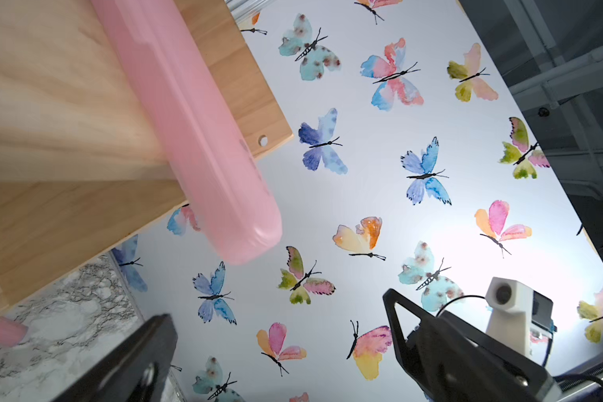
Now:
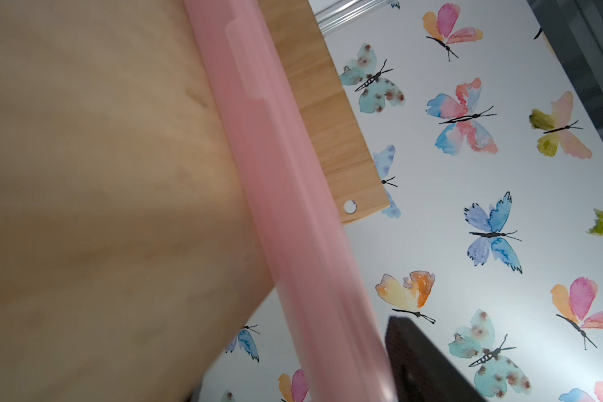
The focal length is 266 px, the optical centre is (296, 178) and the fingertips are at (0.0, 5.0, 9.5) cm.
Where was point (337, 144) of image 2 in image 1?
[246, 90]
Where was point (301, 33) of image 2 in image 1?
out of view
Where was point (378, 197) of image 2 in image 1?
[283, 130]
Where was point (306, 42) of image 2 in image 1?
[212, 5]
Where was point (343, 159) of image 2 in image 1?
[252, 102]
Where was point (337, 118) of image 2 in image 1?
[244, 69]
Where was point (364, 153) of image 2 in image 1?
[268, 95]
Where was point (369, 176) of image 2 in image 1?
[274, 114]
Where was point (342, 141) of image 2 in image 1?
[250, 87]
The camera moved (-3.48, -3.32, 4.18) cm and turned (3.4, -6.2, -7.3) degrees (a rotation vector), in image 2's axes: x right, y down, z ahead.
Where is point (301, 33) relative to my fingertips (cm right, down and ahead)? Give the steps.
Same point in image 1: out of view, so can't triangulate
Estimated depth ≈ 16.5 cm
Right of the camera ≈ 0.3 cm
Down from the camera ≈ -8.4 cm
Offset = (right, down, depth) − fingertips = (0.3, -8.4, 16.5) − (0.0, 5.0, 9.5) = (0.3, -13.4, 7.0) cm
Would closing now pinch that exact spot? no
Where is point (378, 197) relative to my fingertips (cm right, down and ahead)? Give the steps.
Same point in image 1: (283, 130)
Lens distortion: small
Without the rotation = (283, 130) rotated by (-3.4, 6.2, 7.3) degrees = (317, 147)
Parallax in x = 317 − 378 = -61 px
Pixels from centre = 317 − 296 = 21 px
Depth = (focal length × move right − pixels from centre × move ahead) ÷ parallax = (266 × (-3.48) − 21 × 4.18) ÷ (-61) = (-925.68 − 87.78) ÷ (-61) = -1013.46 ÷ (-61) = 16.6 cm
Right of the camera = (x − centre x) × depth ÷ focal length = (378 − 296) × 16.6 ÷ 266 = 5.1 cm
Down from the camera = (y − centre y) × depth ÷ focal length = (197 − 178) × 16.6 ÷ 266 = 1.2 cm
Offset = (right, down, depth) − fingertips = (5.1, 1.2, 16.6) − (0.0, 5.0, 9.5) = (5.1, -3.8, 7.1) cm
Would closing now pinch that exact spot? no
